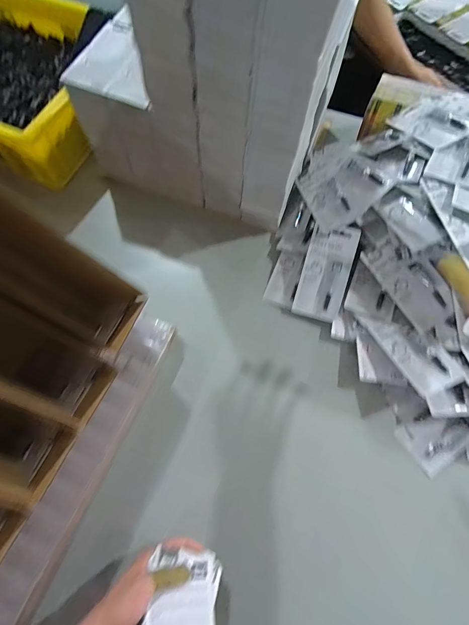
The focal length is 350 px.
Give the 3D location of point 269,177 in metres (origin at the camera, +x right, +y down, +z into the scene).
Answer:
(0.057, -0.221, 0.569)

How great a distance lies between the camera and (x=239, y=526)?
0.506 metres

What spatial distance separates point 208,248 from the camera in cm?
67.9

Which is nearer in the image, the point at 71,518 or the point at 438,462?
the point at 71,518

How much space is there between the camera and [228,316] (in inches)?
24.79

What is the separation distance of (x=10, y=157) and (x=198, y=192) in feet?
1.304

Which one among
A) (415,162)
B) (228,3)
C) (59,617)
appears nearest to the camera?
(228,3)

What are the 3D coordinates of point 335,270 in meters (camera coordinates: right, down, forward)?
(0.172, -0.071, 0.590)

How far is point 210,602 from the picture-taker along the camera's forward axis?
42.3 centimetres

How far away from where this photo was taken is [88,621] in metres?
0.384

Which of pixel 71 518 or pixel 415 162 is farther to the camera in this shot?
pixel 415 162

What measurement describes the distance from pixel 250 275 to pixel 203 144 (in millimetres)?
236

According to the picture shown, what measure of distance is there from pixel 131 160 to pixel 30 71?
0.319m

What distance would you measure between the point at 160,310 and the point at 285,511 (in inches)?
14.88

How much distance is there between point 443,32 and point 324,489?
3.405ft

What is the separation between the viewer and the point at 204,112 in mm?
502

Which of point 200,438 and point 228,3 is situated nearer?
point 228,3

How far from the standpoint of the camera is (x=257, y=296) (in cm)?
63.7

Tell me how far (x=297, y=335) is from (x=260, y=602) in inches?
15.34

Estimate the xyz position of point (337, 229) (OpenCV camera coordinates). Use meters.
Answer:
(0.176, -0.142, 0.594)

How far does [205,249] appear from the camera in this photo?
680mm

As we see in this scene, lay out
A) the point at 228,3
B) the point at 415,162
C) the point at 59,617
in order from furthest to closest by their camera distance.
the point at 415,162
the point at 59,617
the point at 228,3

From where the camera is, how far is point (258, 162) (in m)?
0.548
